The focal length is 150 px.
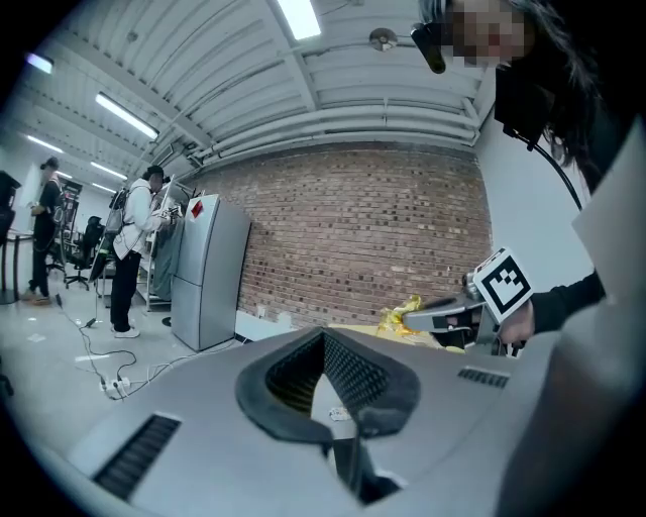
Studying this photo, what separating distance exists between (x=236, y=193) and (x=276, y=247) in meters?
1.145

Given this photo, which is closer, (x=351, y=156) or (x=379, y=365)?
(x=379, y=365)

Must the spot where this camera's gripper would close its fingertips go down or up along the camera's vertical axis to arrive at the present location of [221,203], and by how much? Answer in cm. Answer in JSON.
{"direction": "up", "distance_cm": 55.9}

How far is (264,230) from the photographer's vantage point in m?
1.712

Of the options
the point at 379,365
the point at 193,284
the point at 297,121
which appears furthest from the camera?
the point at 297,121

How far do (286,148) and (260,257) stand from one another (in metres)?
1.542

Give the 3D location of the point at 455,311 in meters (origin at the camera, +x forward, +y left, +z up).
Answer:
(0.155, -0.175, -0.073)

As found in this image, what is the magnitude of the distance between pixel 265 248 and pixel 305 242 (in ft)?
1.585

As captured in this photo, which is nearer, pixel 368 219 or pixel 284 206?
pixel 368 219

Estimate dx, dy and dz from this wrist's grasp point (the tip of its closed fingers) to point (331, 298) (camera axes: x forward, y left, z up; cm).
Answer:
(129.8, -8.1, -34.7)

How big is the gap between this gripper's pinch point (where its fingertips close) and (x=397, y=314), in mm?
177

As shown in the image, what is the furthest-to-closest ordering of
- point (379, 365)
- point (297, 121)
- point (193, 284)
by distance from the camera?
point (297, 121)
point (193, 284)
point (379, 365)

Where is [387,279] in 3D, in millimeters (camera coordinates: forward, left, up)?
(1301, -584, -208)

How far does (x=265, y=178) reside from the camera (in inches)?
72.57

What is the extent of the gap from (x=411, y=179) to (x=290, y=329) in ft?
6.576

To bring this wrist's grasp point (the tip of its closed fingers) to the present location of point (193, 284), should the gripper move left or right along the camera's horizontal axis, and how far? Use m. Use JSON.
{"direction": "left", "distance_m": 1.184}

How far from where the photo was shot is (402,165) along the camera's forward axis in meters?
1.398

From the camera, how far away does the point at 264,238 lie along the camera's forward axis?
169.7 cm

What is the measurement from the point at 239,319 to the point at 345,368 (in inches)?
77.01

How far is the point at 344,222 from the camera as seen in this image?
1476 mm

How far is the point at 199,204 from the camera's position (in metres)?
1.228

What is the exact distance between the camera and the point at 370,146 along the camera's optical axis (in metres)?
1.523

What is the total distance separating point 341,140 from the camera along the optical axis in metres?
1.625

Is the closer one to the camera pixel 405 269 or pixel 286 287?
pixel 405 269

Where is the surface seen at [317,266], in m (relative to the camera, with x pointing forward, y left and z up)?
(1.488, 0.046, -0.098)

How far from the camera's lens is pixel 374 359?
67mm

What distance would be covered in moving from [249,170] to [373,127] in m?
1.766
